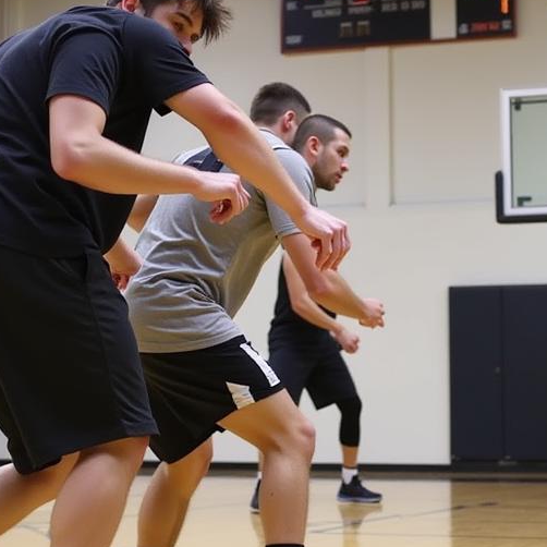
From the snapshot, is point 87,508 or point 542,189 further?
point 542,189

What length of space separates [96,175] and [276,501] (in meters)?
1.23

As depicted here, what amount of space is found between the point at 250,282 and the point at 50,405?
1198mm

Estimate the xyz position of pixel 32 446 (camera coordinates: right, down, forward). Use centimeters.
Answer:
(-53, 38, 321)

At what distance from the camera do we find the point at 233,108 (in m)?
3.34

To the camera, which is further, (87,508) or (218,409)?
(218,409)

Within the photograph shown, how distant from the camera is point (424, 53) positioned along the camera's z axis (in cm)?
1630

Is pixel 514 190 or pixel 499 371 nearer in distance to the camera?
pixel 514 190

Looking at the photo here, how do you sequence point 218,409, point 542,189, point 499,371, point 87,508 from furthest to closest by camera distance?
1. point 499,371
2. point 542,189
3. point 218,409
4. point 87,508

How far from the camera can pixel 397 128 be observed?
53.8ft

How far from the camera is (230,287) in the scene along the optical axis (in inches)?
168

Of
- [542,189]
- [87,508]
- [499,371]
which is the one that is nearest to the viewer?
[87,508]

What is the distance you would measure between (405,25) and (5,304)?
1355cm

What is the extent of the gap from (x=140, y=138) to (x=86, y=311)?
512 millimetres

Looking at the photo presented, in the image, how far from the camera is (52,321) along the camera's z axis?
10.6 ft

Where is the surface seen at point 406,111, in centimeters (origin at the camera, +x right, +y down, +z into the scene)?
(152, -184, 1634)

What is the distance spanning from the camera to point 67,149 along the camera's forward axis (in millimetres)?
3158

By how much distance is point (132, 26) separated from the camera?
337 cm

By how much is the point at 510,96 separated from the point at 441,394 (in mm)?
4325

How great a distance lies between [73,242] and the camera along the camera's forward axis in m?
3.29

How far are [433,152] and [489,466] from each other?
358cm

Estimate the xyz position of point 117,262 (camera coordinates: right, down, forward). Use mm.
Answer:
(-443, -33, 4098)

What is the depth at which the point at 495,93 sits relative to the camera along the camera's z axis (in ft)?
52.4
